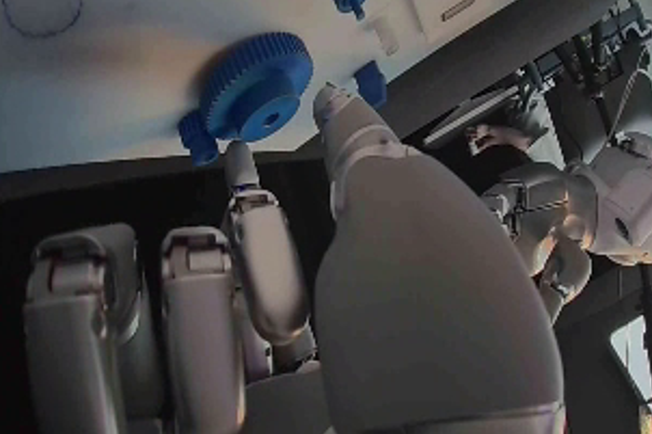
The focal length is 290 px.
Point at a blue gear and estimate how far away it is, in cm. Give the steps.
Pixel: (260, 83)
Edges: (209, 134), (301, 42)
Size in the image = sqrt((301 - 209)^2 + (134 - 42)^2) = 130 px
True size ≈ 5.9 cm
Depth = focal length * true size / size in the image = 290 * 5.9 / 130 = 13.2 cm
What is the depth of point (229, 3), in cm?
9.5
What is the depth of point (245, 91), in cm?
13.3
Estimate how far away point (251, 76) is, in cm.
12.7
